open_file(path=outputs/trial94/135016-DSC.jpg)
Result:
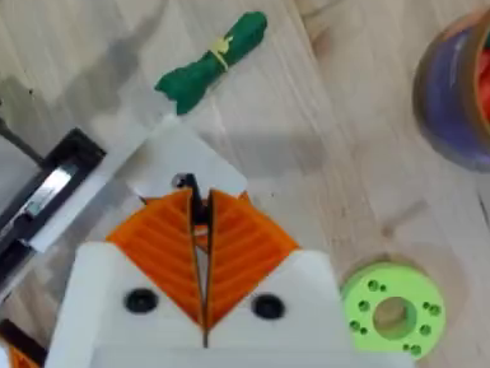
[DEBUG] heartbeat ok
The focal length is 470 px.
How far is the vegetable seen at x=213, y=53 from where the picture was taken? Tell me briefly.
Estimated at 37 centimetres.
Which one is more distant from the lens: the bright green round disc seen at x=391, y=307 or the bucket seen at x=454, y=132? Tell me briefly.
The bright green round disc.
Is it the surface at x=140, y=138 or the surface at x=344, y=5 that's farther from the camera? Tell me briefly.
I'd go with the surface at x=344, y=5.
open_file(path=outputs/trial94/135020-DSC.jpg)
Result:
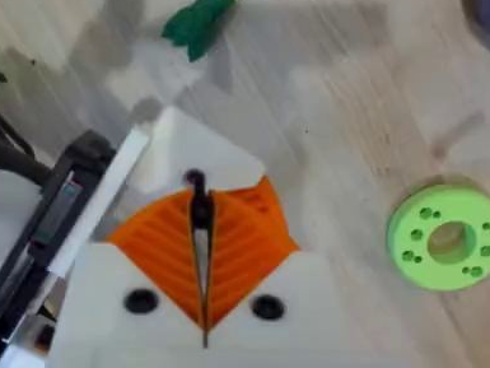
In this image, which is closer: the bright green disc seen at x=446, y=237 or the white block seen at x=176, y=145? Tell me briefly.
The white block, I think.
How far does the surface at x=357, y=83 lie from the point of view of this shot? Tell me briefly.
37 centimetres or so.
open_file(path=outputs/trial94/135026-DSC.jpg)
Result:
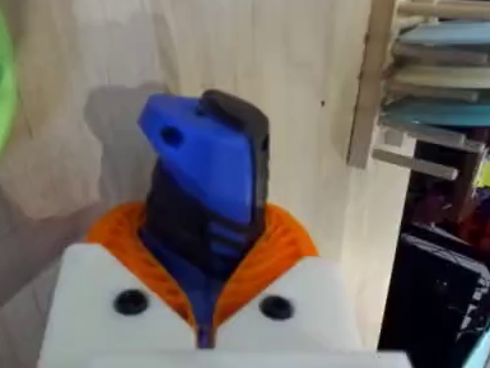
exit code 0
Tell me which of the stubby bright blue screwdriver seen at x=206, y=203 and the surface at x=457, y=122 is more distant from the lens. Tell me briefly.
That's the surface at x=457, y=122.
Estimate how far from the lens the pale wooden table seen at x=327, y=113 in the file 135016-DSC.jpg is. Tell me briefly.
About 40 centimetres from the camera.
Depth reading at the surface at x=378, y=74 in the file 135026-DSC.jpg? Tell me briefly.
It's roughly 34 centimetres from the lens.
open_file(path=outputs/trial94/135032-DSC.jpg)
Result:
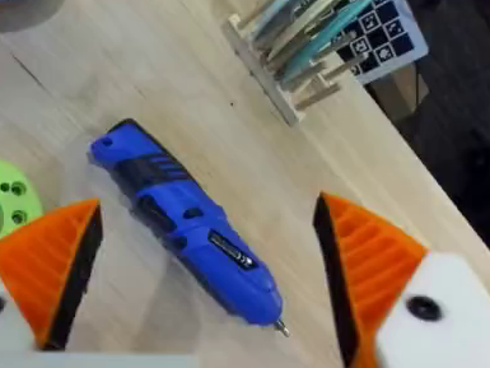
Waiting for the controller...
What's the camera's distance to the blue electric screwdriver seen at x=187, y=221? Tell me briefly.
It's roughly 35 centimetres from the lens.
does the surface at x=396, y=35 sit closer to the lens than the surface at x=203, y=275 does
no
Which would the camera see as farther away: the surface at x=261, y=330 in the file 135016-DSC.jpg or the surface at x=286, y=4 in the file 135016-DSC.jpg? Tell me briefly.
The surface at x=286, y=4 in the file 135016-DSC.jpg, I'd say.
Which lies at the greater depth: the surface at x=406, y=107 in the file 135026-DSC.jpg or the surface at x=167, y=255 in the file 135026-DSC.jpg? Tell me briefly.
The more distant is the surface at x=406, y=107 in the file 135026-DSC.jpg.
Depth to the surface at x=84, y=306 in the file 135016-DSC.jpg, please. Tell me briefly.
That's 13 centimetres.
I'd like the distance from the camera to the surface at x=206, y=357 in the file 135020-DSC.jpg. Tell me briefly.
It's 10 centimetres away.
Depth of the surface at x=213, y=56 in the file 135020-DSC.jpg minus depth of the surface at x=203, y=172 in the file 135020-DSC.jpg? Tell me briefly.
It's 15 centimetres farther away.
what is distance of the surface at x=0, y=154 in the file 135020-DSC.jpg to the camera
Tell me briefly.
That's 20 centimetres.
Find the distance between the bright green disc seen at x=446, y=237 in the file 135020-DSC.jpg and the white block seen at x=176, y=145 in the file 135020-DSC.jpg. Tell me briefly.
~30 centimetres
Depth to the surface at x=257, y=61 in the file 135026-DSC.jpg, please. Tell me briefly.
About 24 centimetres.
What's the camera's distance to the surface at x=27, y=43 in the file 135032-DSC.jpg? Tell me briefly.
34 centimetres or so.
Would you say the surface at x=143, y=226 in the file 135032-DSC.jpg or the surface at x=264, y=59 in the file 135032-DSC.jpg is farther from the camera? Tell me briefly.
Looks like the surface at x=264, y=59 in the file 135032-DSC.jpg.
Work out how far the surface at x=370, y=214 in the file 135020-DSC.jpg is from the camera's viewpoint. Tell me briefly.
It's roughly 40 centimetres from the lens.
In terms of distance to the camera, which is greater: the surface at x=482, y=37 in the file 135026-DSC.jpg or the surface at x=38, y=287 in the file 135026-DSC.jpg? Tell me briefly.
Farther: the surface at x=482, y=37 in the file 135026-DSC.jpg
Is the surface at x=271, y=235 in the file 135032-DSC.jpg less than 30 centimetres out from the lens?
no
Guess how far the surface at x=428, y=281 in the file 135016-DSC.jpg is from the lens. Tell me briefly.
41 centimetres or so.
